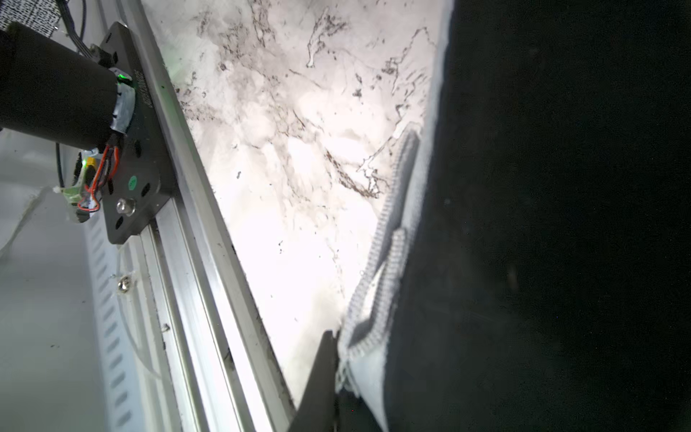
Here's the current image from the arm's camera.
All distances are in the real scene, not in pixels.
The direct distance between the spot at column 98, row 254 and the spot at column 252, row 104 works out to 18.9 centimeters.
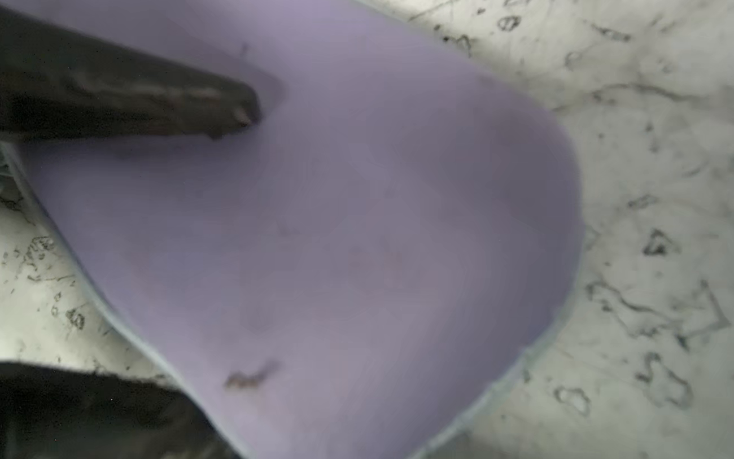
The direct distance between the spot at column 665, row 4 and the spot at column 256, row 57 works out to 10.0 centimeters.
